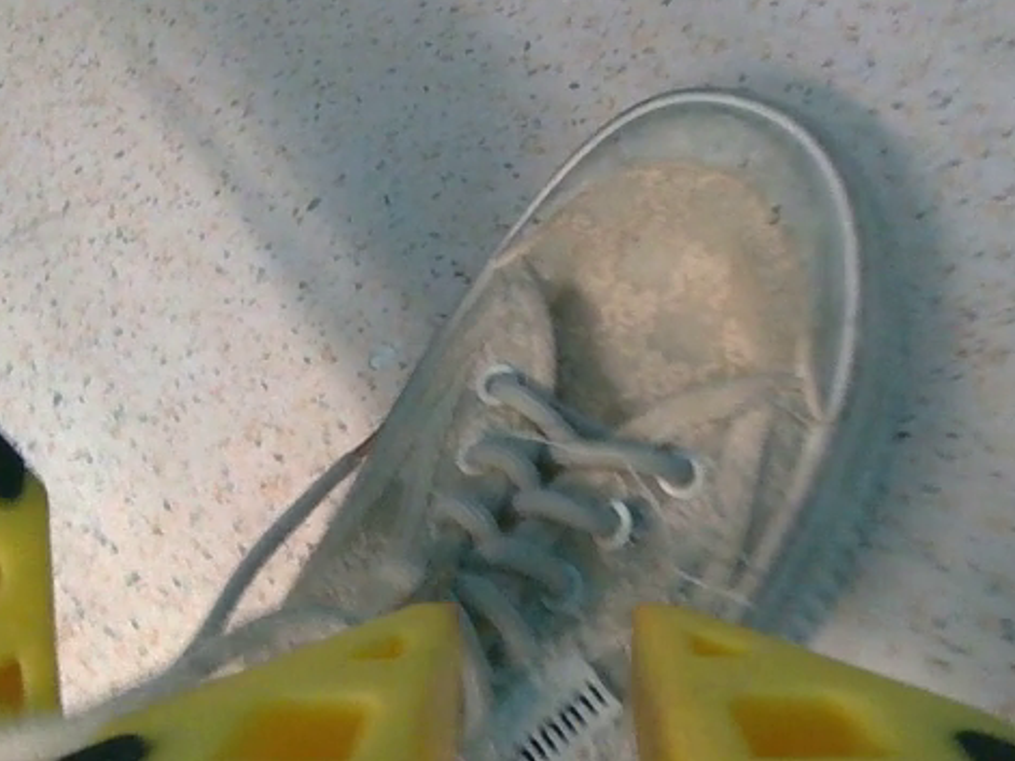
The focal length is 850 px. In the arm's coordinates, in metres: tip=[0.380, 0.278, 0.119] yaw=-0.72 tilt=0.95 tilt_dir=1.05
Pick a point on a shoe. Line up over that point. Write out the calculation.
Shoe: at (701, 283)
Going straight down, the gripper lands at: (670, 700)
Offset right in the image: about 0.019 m
Offset up in the image: about 0.077 m
Image right, in the arm's axes = (cos(yaw), sin(yaw)) = (cos(-0.72), sin(-0.72)) = (0.752, -0.659)
Image up, in the arm's axes = (-sin(yaw), cos(yaw)) = (0.659, 0.752)
Move = offset right * image right + offset up * image up = 0.019 * (0.752, -0.659) + 0.077 * (0.659, 0.752) = (0.065, 0.045) m
New position = tip + move = (0.380, 0.278) + (0.065, 0.045) = (0.445, 0.323) m
Length of the move = sqrt(0.065^2 + 0.045^2) = 0.079 m
Already lined up (within 0.02 m)? 0.079 >= 0.02, so no
